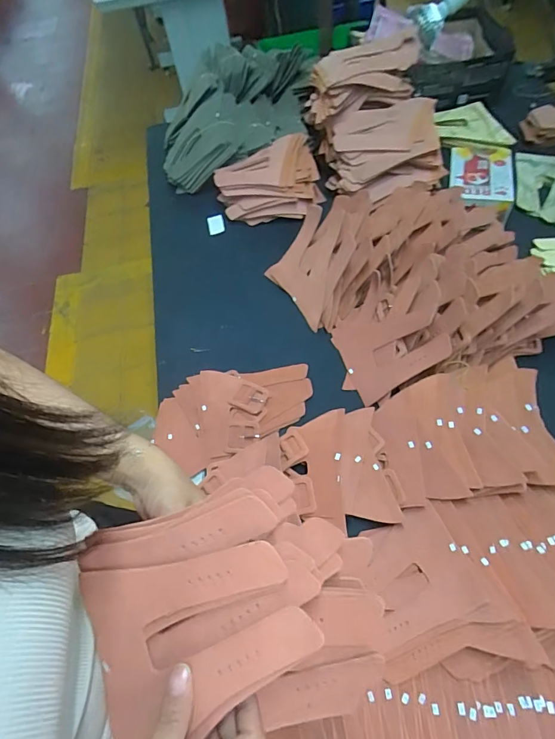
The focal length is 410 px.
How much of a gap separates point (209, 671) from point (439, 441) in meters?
0.374

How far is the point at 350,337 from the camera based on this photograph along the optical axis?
0.667 metres

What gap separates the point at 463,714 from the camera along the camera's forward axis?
1.278 feet

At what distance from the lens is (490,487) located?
1.638 ft

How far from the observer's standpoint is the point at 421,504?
0.514m

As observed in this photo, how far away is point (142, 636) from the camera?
29.4cm

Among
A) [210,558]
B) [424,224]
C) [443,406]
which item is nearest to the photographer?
[210,558]

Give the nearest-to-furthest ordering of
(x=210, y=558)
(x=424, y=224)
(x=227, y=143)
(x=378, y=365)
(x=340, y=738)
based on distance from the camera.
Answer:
(x=210, y=558), (x=340, y=738), (x=378, y=365), (x=424, y=224), (x=227, y=143)

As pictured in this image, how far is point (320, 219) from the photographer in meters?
0.675

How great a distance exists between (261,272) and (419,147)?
1.152ft

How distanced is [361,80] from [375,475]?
728 mm

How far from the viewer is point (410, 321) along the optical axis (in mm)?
577

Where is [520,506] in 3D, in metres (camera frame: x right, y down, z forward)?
(0.289, 0.164, 0.492)

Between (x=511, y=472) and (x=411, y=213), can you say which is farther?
(x=411, y=213)

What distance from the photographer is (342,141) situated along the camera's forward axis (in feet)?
2.593

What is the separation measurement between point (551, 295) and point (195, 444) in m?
0.567

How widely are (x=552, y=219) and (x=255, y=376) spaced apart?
63.3 cm

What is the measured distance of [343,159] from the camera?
2.643 feet

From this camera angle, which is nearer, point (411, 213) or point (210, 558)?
point (210, 558)

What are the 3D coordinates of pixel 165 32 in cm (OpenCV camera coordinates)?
(-59.4, -178.2, 218.2)

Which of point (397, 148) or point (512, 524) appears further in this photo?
point (397, 148)

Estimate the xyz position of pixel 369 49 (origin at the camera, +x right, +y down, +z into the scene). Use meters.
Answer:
(0.175, -0.613, 0.791)

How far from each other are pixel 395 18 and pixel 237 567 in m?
1.255
